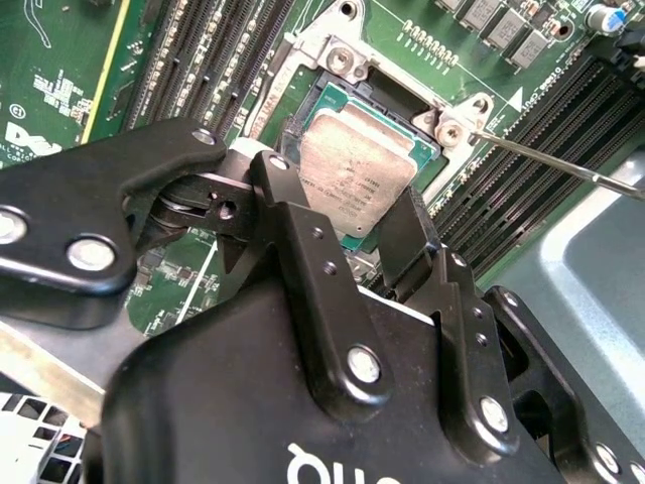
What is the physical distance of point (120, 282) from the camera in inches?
2.44

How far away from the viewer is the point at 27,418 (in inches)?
8.58

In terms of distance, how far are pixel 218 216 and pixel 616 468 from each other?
10.8 centimetres

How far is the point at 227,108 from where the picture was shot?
13.9 cm

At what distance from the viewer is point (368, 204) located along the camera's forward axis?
0.154 metres

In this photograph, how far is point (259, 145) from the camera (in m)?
0.134

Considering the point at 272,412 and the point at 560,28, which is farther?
the point at 560,28

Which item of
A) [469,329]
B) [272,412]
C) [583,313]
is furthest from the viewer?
[583,313]

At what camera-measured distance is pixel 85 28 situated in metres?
0.126

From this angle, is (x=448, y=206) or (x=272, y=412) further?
(x=448, y=206)

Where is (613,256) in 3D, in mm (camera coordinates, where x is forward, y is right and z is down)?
(148, 110, 6)

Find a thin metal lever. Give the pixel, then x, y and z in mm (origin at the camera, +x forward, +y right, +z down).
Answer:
(564, 166), at (106, 65, -20)

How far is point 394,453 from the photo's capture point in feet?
0.209

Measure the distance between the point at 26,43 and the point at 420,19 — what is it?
0.419ft

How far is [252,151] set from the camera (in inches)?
5.13

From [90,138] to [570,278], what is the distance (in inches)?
7.00

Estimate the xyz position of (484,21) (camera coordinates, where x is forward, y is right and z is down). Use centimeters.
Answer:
(12.1, 5.0, -6.7)

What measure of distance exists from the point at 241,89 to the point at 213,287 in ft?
0.310
